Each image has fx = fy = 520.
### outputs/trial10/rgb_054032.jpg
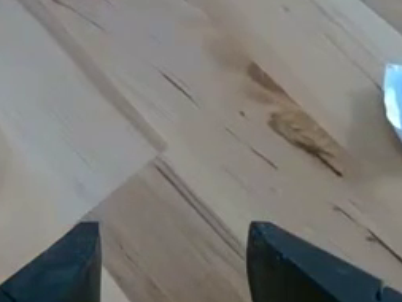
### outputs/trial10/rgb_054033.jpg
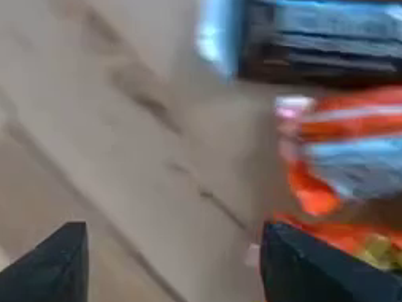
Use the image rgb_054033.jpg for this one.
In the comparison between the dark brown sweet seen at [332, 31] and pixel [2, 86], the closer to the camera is the dark brown sweet seen at [332, 31].
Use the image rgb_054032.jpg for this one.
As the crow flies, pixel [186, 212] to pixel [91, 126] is 5 centimetres.
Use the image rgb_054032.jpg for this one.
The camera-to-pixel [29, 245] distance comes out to 18 centimetres.
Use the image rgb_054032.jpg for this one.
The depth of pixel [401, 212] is 17 centimetres.
